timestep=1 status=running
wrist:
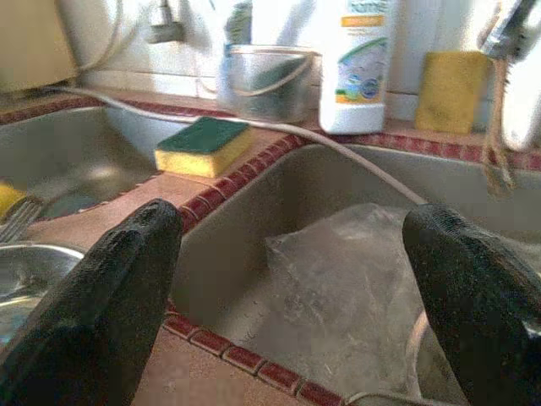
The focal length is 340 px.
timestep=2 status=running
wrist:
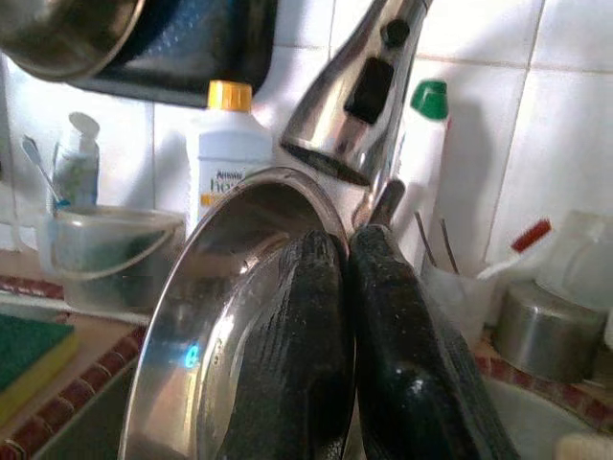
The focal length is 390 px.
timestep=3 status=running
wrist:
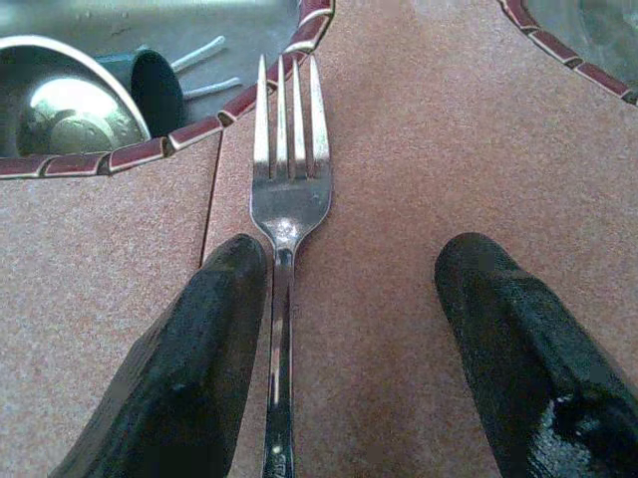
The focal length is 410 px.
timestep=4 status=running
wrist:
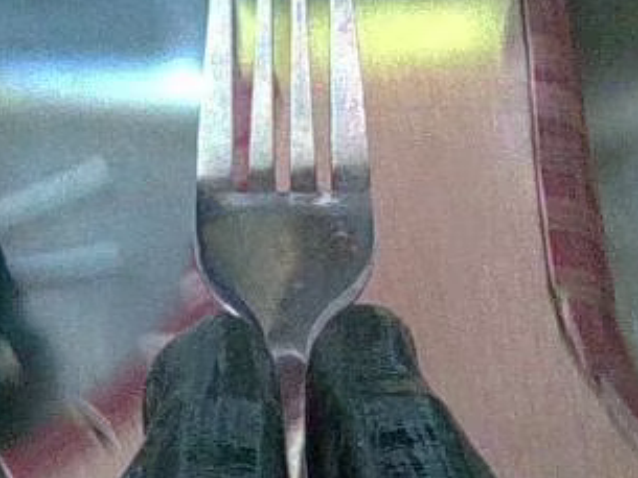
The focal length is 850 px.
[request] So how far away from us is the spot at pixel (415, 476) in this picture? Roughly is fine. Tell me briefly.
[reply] Maybe 7 cm.
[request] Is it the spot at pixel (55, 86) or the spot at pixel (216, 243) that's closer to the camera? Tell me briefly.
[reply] Going with the spot at pixel (216, 243).
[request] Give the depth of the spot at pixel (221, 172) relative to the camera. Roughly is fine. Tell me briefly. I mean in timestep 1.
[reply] 33 cm from the camera.
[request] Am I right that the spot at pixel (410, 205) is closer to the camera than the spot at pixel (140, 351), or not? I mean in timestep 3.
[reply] no
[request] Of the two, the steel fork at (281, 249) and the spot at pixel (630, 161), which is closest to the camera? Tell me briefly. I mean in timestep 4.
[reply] Closer: the steel fork at (281, 249)
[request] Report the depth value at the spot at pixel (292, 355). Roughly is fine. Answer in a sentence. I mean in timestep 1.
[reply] I'd say 33 cm.
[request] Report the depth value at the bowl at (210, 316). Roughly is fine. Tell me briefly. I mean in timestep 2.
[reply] Roughly 20 cm.
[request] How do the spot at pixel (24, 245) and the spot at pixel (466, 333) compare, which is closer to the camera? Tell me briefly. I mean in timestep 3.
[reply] Closer: the spot at pixel (466, 333)
